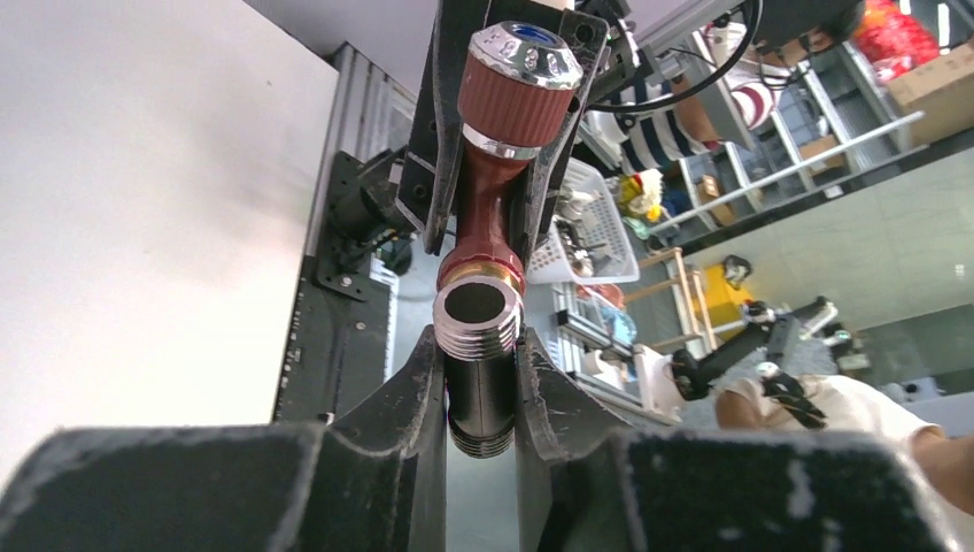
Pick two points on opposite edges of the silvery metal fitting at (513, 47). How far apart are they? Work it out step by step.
Actual size: about 3.6 cm
Endpoints: (475, 34), (583, 73)
Size in pixels = sqrt((583 - 475)^2 + (73 - 34)^2) = 115 px
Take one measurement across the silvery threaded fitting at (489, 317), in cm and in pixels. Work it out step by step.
Actual size: about 2.1 cm
Endpoints: (433, 317), (522, 317)
Size in pixels = 522 - 433 = 89 px
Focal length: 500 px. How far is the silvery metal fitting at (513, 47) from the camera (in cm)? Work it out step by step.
Distance from the camera = focal length * actual size / size in pixels = 500 * 3.6 / 115 = 15.7 cm
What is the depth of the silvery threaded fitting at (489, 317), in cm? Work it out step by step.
Distance from the camera = focal length * actual size / size in pixels = 500 * 2.1 / 89 = 11.8 cm
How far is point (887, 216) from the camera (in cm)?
369.8
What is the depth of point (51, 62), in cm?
42.2
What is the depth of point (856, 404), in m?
0.873
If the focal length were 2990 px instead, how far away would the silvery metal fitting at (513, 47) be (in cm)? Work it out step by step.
Distance from the camera = focal length * actual size / size in pixels = 2990 * 3.6 / 115 = 93.6 cm
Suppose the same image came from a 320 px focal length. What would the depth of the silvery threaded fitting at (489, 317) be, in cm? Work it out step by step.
Distance from the camera = focal length * actual size / size in pixels = 320 * 2.1 / 89 = 7.6 cm
